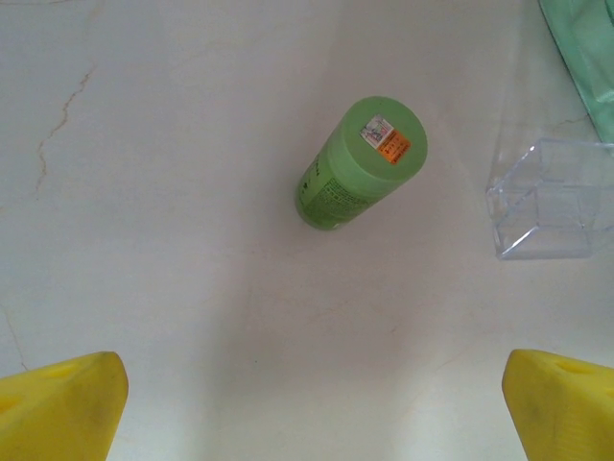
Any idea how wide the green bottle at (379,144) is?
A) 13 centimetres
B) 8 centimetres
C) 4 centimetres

C)

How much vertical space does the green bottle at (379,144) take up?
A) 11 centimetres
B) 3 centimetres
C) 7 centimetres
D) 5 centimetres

A)

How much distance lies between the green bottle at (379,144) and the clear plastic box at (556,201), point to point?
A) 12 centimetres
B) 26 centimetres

B)

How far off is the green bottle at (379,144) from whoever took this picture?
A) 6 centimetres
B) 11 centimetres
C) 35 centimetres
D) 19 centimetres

D)

